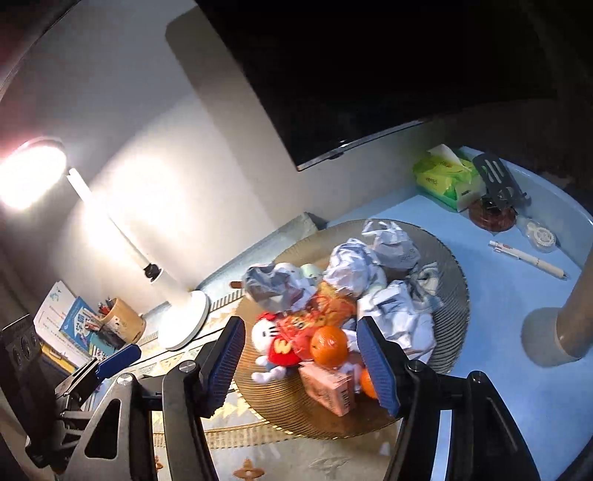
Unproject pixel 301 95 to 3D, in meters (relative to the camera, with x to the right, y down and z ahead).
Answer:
(0.002, -0.226, 0.250)

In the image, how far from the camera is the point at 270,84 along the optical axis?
236 mm

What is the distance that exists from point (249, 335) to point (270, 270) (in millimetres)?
95

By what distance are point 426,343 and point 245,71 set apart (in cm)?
37.6

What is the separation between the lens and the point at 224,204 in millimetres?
435

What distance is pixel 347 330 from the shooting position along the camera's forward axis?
0.210m

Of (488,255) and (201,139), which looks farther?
(201,139)

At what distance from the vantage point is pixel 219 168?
39.1cm

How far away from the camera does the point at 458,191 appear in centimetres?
30.7

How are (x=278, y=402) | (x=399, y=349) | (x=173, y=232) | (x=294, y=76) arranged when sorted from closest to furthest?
(x=399, y=349), (x=278, y=402), (x=294, y=76), (x=173, y=232)

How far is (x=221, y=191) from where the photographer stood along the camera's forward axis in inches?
16.46

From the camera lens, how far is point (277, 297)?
0.229 meters

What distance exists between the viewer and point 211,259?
1.646 ft

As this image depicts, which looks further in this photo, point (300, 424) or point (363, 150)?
point (363, 150)

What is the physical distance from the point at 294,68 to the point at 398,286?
1.002ft

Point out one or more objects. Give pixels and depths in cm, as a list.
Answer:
- crumpled paper ball (400, 320): 18.7 cm
- round ribbed tray (450, 281): 18.8 cm
- white plush cat (272, 346): 23.4 cm
- orange (329, 346): 18.7 cm
- small pink carton (328, 386): 17.9 cm

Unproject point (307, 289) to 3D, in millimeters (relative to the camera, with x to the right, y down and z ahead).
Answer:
(9, 31, 259)

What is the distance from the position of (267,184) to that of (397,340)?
362mm
